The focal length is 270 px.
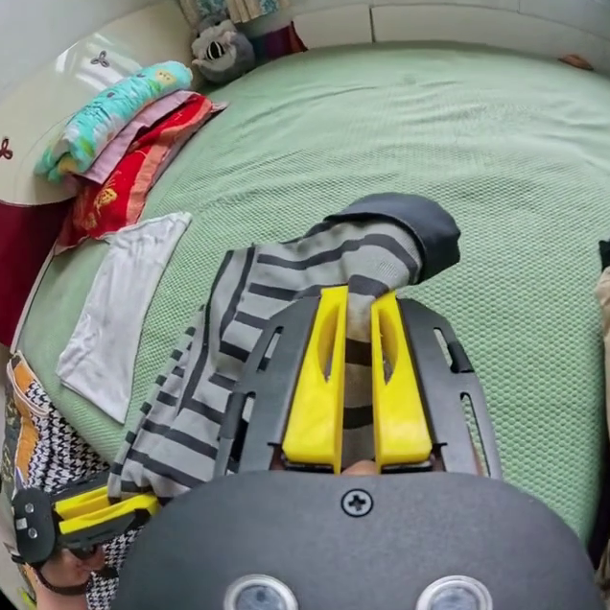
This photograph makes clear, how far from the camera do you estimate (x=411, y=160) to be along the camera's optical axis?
407mm

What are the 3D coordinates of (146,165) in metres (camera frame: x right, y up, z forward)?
(-0.506, 0.407, 0.699)

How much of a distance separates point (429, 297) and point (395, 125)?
430 mm

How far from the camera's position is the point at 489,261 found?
0.284 metres

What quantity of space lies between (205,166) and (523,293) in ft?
2.493

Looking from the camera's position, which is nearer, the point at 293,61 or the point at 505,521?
the point at 505,521

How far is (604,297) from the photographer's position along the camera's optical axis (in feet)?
0.540

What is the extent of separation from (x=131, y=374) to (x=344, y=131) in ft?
2.073

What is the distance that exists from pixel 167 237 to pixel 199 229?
0.281ft

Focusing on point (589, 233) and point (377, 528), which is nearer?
point (377, 528)

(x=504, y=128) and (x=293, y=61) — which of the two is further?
(x=293, y=61)

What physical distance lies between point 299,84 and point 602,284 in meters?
1.050

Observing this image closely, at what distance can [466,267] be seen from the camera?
0.961 ft

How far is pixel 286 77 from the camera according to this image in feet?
2.887

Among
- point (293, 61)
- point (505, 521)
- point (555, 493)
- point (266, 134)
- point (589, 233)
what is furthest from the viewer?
point (293, 61)

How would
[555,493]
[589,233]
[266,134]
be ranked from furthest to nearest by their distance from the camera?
[266,134] → [589,233] → [555,493]

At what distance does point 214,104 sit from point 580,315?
1296mm

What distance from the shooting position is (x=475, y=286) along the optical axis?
278mm

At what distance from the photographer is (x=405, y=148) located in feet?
1.410

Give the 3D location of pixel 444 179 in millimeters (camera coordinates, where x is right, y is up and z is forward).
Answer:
(216, 204, 362)

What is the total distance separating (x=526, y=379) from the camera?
21.3 centimetres

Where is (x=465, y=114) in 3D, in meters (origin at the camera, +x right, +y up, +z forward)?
(0.349, 0.450, 0.450)

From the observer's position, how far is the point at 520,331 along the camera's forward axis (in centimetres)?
23.5
